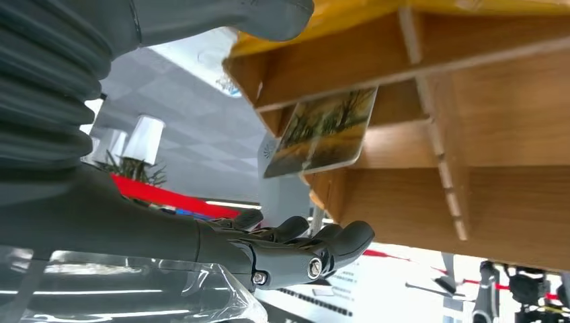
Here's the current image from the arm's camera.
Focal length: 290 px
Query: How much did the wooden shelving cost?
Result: The photo can't tell me what the shelving cost.
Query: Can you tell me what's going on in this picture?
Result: A dark grey robotic hand reaches out near wooden shelving, where a card printed with an outdoor scene sticks out, with a grey-floored room blurred in the background.
Query: If I'm looking through this camera, how far away is the picture-printed card seen at column 323, row 131? A rough figure will do.
Result: Its depth is about 146 millimeters.
Query: Is it pixel column 333, row 114 or pixel column 393, row 134 that's closer to the camera?
Result: Pixel column 333, row 114.
Query: Determine whether pixel column 138, row 139 is positioned farther from the camera than pixel column 288, row 158. Answer yes or no.
Result: Yes.
